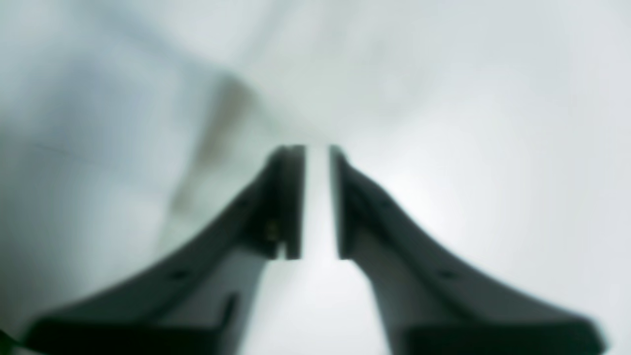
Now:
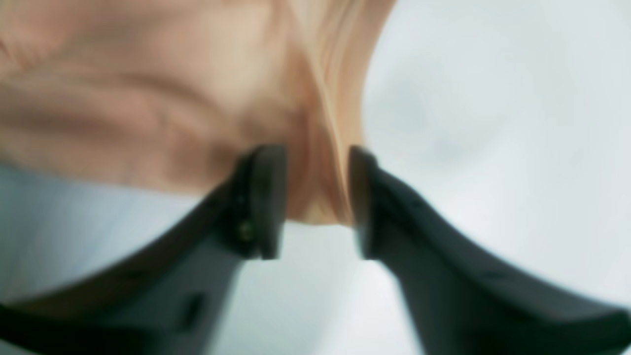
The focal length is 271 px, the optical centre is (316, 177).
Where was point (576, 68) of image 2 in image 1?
[556, 136]
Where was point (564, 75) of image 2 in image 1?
[546, 141]
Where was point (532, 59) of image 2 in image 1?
[519, 129]
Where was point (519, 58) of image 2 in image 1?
[508, 129]
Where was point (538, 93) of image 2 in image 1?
[523, 158]
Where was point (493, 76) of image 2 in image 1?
[485, 145]
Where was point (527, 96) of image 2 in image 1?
[513, 161]
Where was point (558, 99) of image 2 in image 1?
[539, 162]
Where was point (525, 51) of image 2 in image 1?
[513, 122]
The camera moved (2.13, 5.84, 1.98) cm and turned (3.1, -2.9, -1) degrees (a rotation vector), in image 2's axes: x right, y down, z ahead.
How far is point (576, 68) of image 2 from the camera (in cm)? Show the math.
Same point in image 1: (556, 136)
Lens distortion: small
Without the rotation = (556, 136) rotated by (-3.1, 2.9, 1) degrees = (581, 154)
Parallax in y = 154 - 68 = 86 px
Pixels from centre = 154 - 177 = -23 px
Depth = (focal length * move down - pixels from centre * move ahead) / parallax = (271 * 5.84 - (-23) * 1.98) / 86 = (1582.64 - (-45.54)) / 86 = 1628.18 / 86 = 18.9 cm
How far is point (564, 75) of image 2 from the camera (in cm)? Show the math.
Same point in image 1: (546, 141)
Lens distortion: small
Without the rotation = (546, 141) rotated by (-3.1, 2.9, 1) degrees = (570, 159)
Parallax in y = 159 - 75 = 84 px
Pixels from centre = 159 - 177 = -18 px
Depth = (focal length * move down - pixels from centre * move ahead) / parallax = (271 * 5.84 - (-18) * 1.98) / 84 = (1582.64 - (-35.64)) / 84 = 1618.28 / 84 = 19.3 cm
